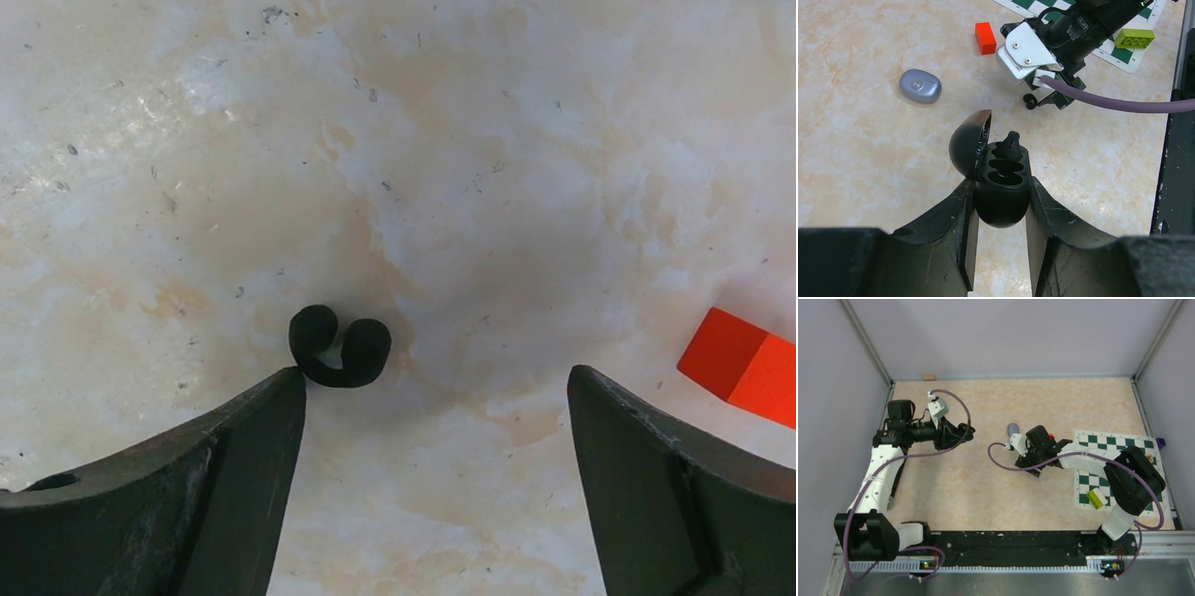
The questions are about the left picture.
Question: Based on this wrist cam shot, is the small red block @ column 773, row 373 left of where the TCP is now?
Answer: No

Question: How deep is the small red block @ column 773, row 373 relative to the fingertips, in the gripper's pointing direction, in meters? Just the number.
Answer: 0.008

